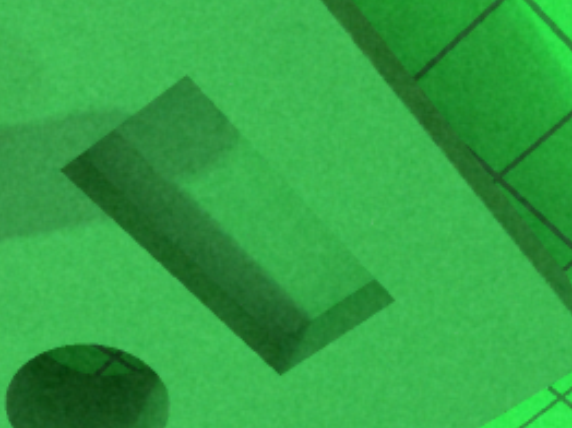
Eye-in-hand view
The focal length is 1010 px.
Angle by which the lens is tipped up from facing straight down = 32 degrees
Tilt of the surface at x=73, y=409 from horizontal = 90 degrees
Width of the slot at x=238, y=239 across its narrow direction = 0.04 m
